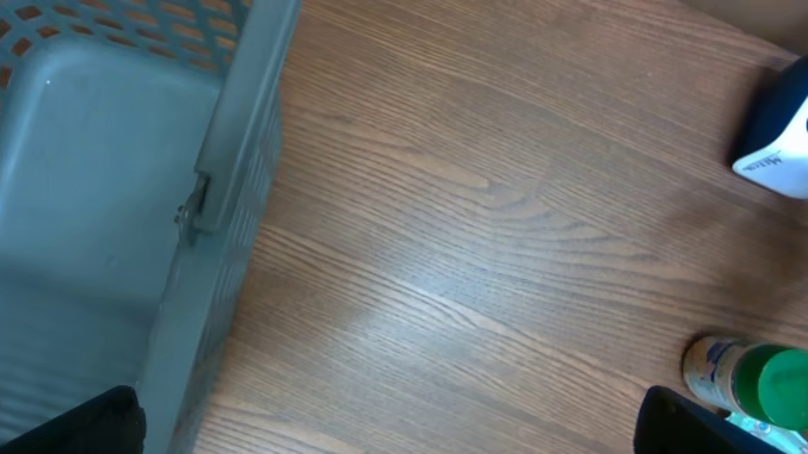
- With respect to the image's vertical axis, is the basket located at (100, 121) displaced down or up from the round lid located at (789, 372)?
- Up
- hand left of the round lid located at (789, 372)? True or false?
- True
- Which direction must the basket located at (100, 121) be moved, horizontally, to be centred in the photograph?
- Right
